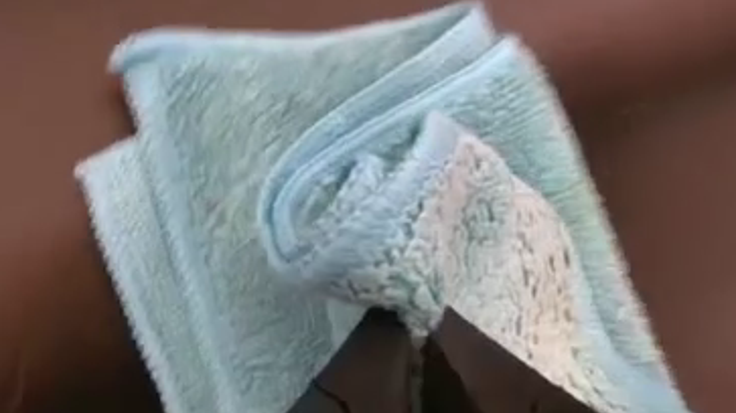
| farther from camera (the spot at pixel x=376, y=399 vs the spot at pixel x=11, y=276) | the spot at pixel x=11, y=276 |
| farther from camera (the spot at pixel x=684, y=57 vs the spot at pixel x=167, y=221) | the spot at pixel x=684, y=57 |
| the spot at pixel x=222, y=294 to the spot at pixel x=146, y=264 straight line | 0.6 inches |
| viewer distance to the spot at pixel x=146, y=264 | 5.1 inches |
